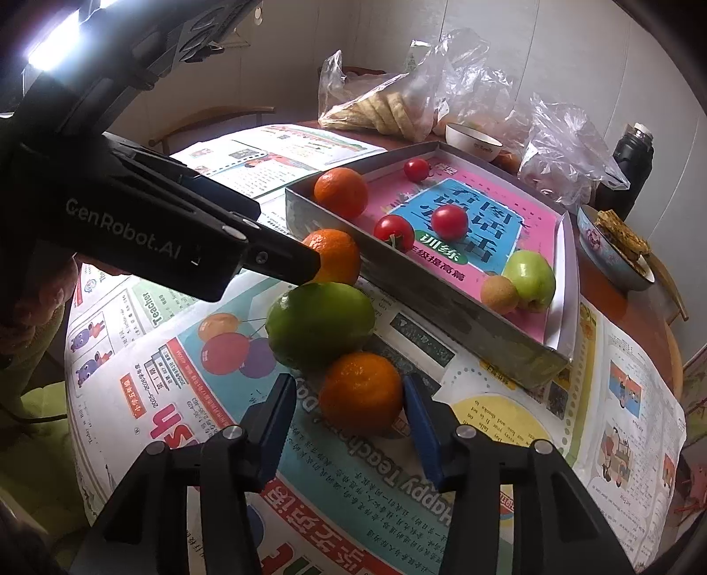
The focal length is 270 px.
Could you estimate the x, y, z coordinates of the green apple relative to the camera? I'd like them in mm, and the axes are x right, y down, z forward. (119, -26, 152)
